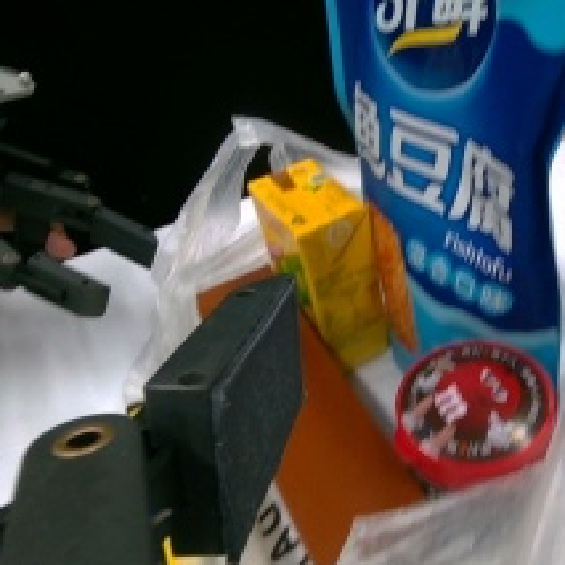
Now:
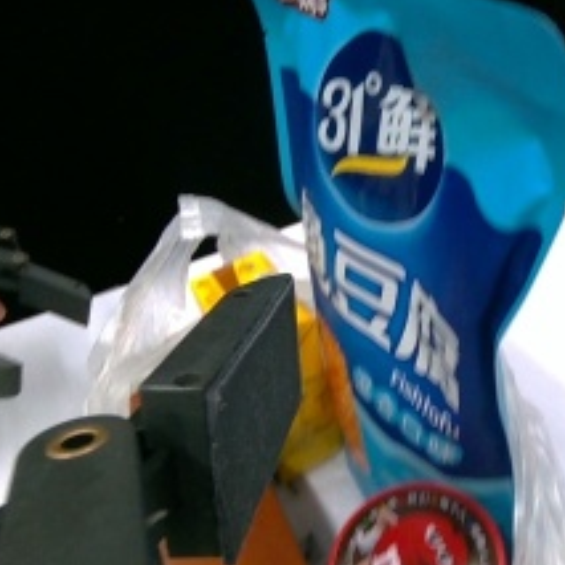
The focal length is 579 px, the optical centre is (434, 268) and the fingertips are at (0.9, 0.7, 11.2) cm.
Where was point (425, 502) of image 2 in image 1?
[478, 354]
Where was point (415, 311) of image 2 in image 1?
[468, 169]
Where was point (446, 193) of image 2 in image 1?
[499, 46]
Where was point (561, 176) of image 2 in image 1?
out of view
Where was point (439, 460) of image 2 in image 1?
[490, 311]
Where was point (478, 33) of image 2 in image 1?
out of view
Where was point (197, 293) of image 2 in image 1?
[257, 194]
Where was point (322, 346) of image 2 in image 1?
[373, 234]
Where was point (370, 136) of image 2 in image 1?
[425, 9]
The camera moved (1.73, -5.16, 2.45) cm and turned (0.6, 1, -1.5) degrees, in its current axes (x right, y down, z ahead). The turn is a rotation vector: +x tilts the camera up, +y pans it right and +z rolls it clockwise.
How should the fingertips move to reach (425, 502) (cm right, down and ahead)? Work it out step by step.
Same point in image 1: (478, 354)
Lens distortion: small
Without the rotation = (478, 354) rotated by (-0.6, -1, 1.5) degrees = (466, 361)
Shift in y = 361 - 502 = -141 px
Pixels from centre = 361 - 268 = 93 px
Depth = (focal length · move down - pixels from centre · move ahead) / shift = (579 · (-5.16) - 93 · 2.45) / (-141) = (-2987.64 - 227.85) / (-141) = -3215.49 / (-141) = 22.8 cm
Right of the camera = (x - centre x) · depth / focal length = (425 - 434) · 22.8 / 579 = -0.4 cm
Down from the camera = (y - centre y) · depth / focal length = (502 - 268) · 22.8 / 579 = 9.2 cm
Offset = (right, down, depth) - fingertips = (-0.4, 9.2, 22.8) - (0.9, 0.7, 11.2) = (-1.3, 8.5, 11.6) cm
Would closing now pinch that exact spot? no
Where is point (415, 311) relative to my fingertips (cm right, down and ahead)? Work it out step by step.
Same point in image 1: (468, 169)
Lens distortion: small
Without the rotation = (468, 169) rotated by (-0.6, -1, 1.5) degrees = (460, 176)
Shift in y = 176 - 311 = -135 px
Pixels from centre = 176 - 268 = -92 px
Depth = (focal length · move down - pixels from centre · move ahead) / shift = (579 · (-5.16) - (-92) · 2.45) / (-135) = (-2987.64 - (-225.4)) / (-135) = -2762.24 / (-135) = 20.5 cm
Right of the camera = (x - centre x) · depth / focal length = (415 - 434) · 20.5 / 579 = -0.7 cm
Down from the camera = (y - centre y) · depth / focal length = (311 - 268) · 20.5 / 579 = 1.5 cm
Offset = (right, down, depth) - fingertips = (-0.7, 1.5, 20.5) - (0.9, 0.7, 11.2) = (-1.6, 0.8, 9.3) cm
Would closing now pinch that exact spot? no
